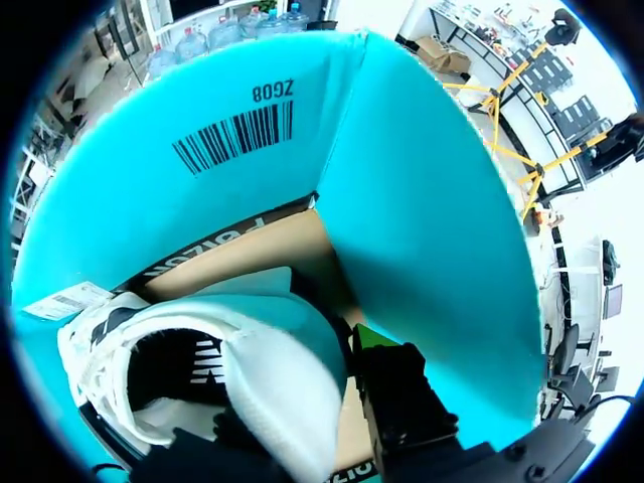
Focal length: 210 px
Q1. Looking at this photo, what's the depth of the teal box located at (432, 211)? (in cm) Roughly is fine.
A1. Roughly 6 cm.

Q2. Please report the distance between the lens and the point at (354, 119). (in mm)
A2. Depth: 67 mm.

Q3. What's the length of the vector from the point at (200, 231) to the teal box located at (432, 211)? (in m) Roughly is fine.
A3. roughly 0.13 m

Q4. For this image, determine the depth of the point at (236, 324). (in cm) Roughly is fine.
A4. The point at (236, 324) sits about 7 cm away.

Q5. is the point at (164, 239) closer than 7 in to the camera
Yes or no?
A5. Yes.

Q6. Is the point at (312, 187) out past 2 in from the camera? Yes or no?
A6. Yes.

